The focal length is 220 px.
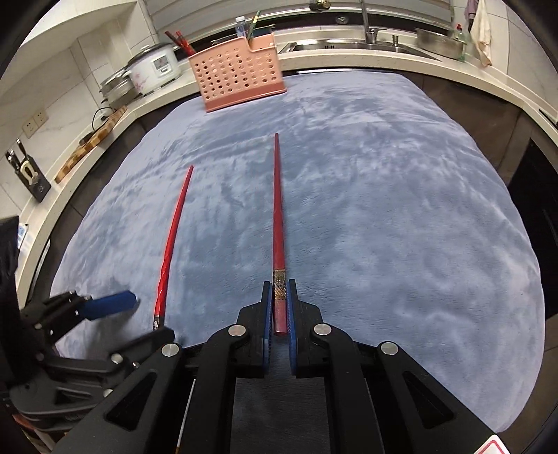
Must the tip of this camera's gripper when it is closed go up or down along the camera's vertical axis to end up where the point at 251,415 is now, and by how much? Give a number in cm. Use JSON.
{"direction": "down", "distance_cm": 7.7}

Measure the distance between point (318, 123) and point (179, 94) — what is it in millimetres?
572

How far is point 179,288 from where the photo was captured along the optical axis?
0.547 feet

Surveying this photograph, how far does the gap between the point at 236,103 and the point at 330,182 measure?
1.097 ft

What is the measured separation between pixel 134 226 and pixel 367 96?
1.337 ft

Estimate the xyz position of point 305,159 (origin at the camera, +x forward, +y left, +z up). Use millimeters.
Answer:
(221, -27, 81)

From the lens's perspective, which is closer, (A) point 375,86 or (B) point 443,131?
(B) point 443,131

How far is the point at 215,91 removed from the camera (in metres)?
0.370

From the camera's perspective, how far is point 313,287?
0.143m

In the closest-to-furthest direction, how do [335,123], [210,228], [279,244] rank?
[279,244], [210,228], [335,123]

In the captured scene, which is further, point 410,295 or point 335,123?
point 335,123

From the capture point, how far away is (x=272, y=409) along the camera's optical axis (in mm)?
101

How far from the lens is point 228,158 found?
256mm

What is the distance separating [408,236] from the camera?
0.476 feet

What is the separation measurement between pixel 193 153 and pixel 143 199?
0.331 feet

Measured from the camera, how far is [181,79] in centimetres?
64.9

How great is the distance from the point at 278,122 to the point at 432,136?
215mm

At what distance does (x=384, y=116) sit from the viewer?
0.244 m

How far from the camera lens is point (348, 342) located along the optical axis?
2.72 inches

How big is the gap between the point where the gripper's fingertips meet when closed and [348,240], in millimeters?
65

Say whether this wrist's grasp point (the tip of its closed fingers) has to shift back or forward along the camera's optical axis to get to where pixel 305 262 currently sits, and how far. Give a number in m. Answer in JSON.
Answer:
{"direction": "forward", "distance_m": 0.026}

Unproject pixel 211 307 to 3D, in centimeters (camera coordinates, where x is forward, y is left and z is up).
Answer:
(15.1, 5.2, -5.5)

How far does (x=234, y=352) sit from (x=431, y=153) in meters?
0.260

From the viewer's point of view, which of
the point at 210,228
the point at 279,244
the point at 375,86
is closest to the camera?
the point at 279,244

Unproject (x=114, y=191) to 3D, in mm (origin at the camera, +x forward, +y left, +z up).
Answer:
(303, 302, 78)

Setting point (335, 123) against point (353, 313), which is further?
point (335, 123)

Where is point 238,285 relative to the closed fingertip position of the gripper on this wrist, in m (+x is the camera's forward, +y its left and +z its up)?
(0.028, 0.032, -0.001)
